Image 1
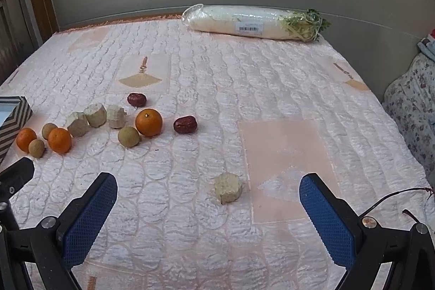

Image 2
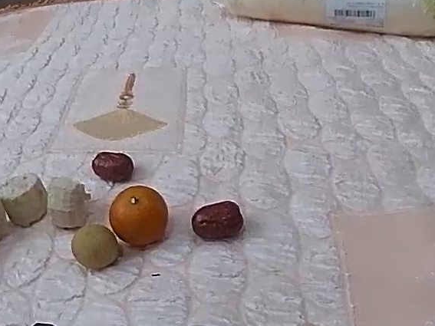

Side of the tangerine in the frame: left.
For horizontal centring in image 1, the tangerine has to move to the right.
